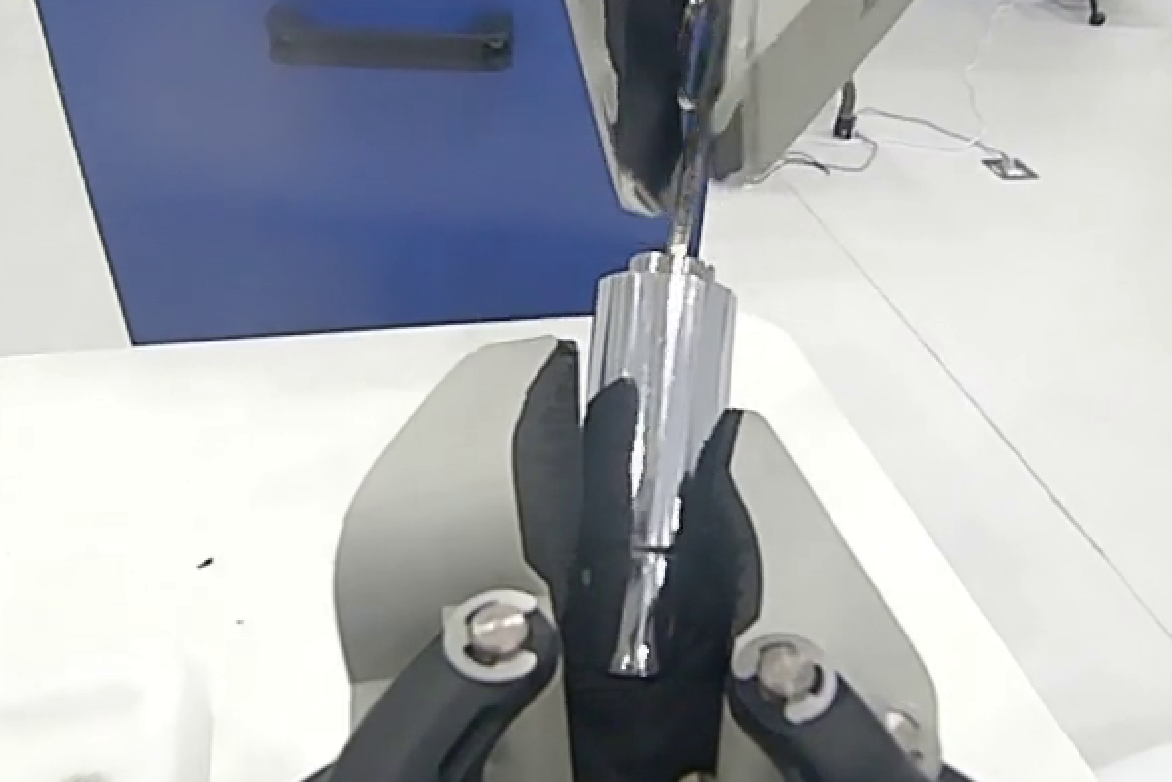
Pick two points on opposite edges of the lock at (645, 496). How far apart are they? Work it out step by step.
Physical size ≈ 5.2 cm
Opposite edges: (631, 674), (667, 246)
Size in the image = √((667 - 631)² + (674 - 246)²) = 430 px
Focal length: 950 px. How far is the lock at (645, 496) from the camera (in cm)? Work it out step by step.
Depth = focal length · physical size / size in the image = 950 · 5.2 / 430 = 11.5 cm
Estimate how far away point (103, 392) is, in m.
0.54
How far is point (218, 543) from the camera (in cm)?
45.4
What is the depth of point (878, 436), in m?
1.62
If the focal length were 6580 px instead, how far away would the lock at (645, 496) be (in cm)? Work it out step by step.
Depth = focal length · physical size / size in the image = 6580 · 5.2 / 430 = 79.6 cm
